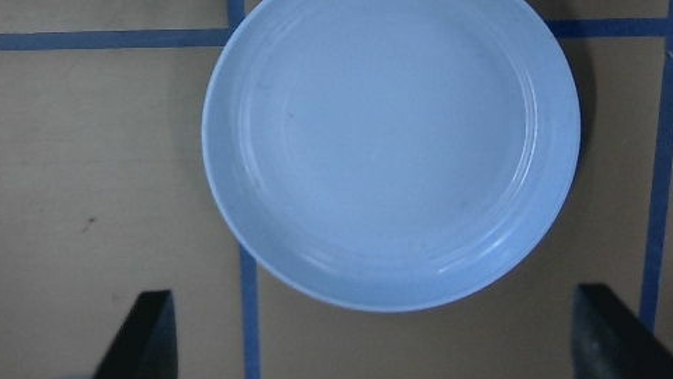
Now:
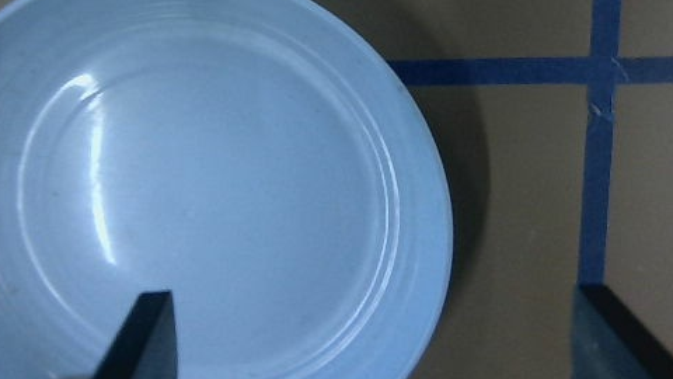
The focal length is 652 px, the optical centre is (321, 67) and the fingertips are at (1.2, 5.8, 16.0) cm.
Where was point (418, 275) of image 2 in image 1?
[548, 171]
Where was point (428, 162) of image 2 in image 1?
[563, 89]
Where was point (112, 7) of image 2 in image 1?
out of view
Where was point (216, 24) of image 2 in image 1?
out of view
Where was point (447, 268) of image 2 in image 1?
[573, 167]
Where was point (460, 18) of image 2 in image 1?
out of view
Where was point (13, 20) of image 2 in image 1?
out of view
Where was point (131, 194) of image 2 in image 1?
[343, 115]
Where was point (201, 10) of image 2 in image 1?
out of view
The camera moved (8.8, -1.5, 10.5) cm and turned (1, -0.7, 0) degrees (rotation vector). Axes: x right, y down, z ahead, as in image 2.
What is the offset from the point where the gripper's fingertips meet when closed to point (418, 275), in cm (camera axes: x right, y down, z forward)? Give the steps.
Same point in image 1: (548, 171)
Lens distortion: small
Without the rotation = (548, 171) rotated by (-1, 0.7, 0) degrees = (558, 183)
Parallax in x = 558 − 418 = 140 px
Pixels from centre = 558 − 321 = 237 px
Depth = (focal length × move right − pixels from centre × move ahead) ÷ parallax = (652 × 8.8 − 237 × 10.5) ÷ 140 = (5737.6 − 2488.5) ÷ 140 = 3249.1 ÷ 140 = 23.2 cm
Right of the camera = (x − centre x) × depth ÷ focal length = (418 − 321) × 23.2 ÷ 652 = 3.5 cm
Down from the camera = (y − centre y) × depth ÷ focal length = (275 − 67) × 23.2 ÷ 652 = 7.4 cm
Offset = (right, down, depth) − fingertips = (3.5, 7.4, 23.2) − (1.2, 5.8, 16.0) = (2.3, 1.6, 7.2) cm
Between the fingers? no
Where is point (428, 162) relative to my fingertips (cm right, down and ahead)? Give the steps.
Same point in image 1: (563, 89)
Lens distortion: small
Without the rotation = (563, 89) rotated by (-1, 0.7, 0) degrees = (572, 101)
Parallax in x = 572 − 428 = 144 px
Pixels from centre = 572 − 321 = 251 px
Depth = (focal length × move right − pixels from centre × move ahead) ÷ parallax = (652 × 8.8 − 251 × 10.5) ÷ 144 = (5737.6 − 2635.5) ÷ 144 = 3102.1 ÷ 144 = 21.5 cm
Right of the camera = (x − centre x) × depth ÷ focal length = (428 − 321) × 21.5 ÷ 652 = 3.5 cm
Down from the camera = (y − centre y) × depth ÷ focal length = (162 − 67) × 21.5 ÷ 652 = 3.1 cm
Offset = (right, down, depth) − fingertips = (3.5, 3.1, 21.5) − (1.2, 5.8, 16.0) = (2.3, -2.7, 5.5) cm
Between the fingers? no
